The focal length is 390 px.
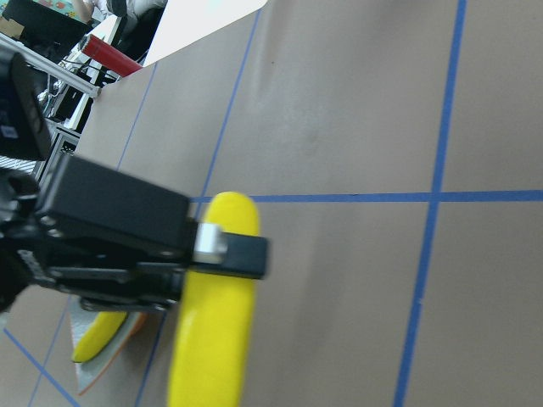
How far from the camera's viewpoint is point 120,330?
0.61 m

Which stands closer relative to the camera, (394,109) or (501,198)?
(501,198)

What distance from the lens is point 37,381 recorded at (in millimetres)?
860

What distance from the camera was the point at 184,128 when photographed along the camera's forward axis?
2.629ft

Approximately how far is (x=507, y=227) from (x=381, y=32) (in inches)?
12.22

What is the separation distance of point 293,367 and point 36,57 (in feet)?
4.04

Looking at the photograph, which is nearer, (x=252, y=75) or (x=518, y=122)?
(x=518, y=122)

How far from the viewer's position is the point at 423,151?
0.41 m

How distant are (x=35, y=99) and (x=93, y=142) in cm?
106.0

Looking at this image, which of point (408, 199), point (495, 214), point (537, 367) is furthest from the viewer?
point (408, 199)

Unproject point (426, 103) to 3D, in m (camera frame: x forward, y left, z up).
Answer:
(0.431, -0.170, 0.109)

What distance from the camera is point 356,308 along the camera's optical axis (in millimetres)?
402

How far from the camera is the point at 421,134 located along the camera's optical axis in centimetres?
42.1

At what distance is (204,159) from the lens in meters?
0.71

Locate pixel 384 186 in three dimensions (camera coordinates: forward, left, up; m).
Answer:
(0.429, -0.124, 0.017)

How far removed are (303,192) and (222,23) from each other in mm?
781

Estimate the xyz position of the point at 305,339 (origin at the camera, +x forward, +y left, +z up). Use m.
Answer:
(0.431, -0.037, -0.152)

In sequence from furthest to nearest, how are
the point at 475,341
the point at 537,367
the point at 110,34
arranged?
the point at 110,34, the point at 475,341, the point at 537,367

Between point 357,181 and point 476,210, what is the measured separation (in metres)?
0.14

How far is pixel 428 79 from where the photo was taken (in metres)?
0.44

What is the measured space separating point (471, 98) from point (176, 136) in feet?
1.90

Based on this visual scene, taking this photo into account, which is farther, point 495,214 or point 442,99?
point 442,99

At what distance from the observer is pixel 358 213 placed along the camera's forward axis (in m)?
0.44
